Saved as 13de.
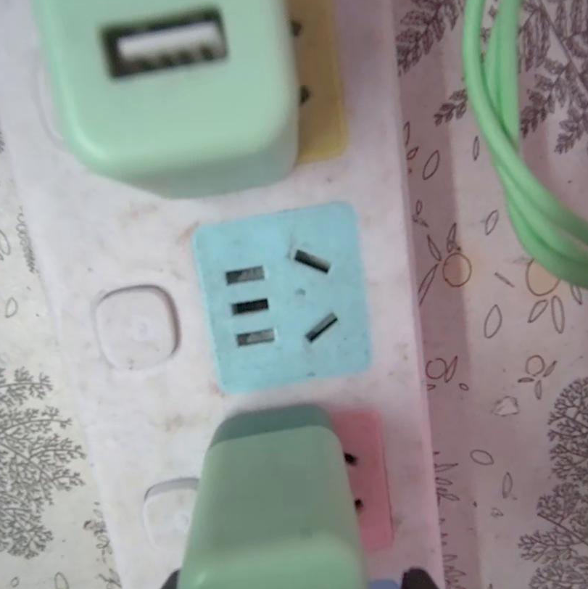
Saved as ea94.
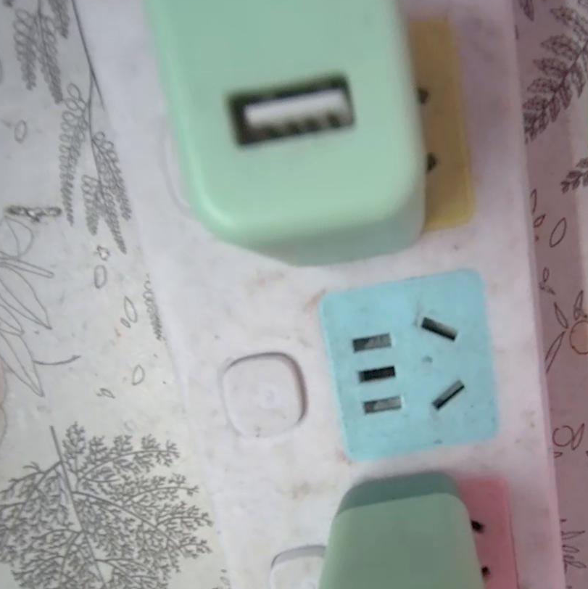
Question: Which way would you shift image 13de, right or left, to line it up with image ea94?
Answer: right

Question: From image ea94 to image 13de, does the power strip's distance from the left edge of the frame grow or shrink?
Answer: shrink

